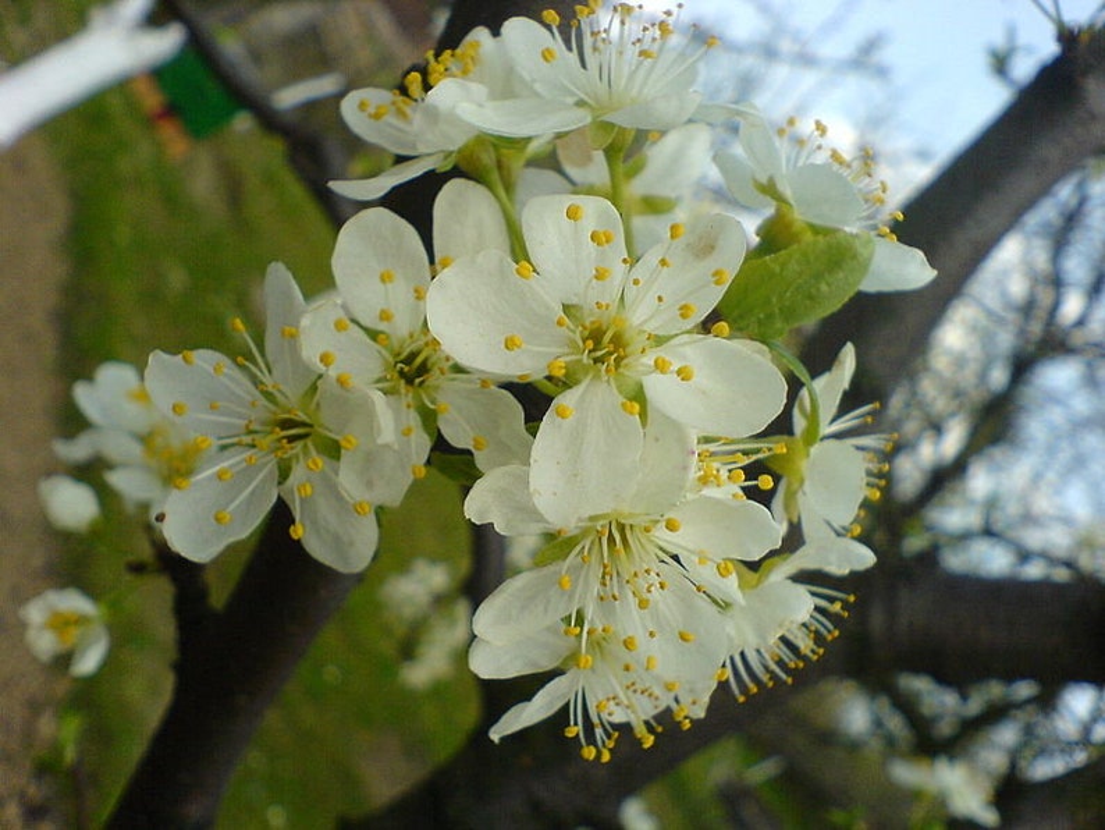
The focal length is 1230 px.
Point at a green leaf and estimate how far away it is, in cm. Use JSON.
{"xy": [796, 284], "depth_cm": 8.9}
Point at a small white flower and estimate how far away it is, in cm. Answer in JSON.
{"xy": [606, 341], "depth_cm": 9.1}
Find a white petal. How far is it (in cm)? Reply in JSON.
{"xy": [717, 386], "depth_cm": 8.5}
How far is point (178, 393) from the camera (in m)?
0.100
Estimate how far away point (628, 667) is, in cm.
9.8
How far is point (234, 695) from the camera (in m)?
0.124
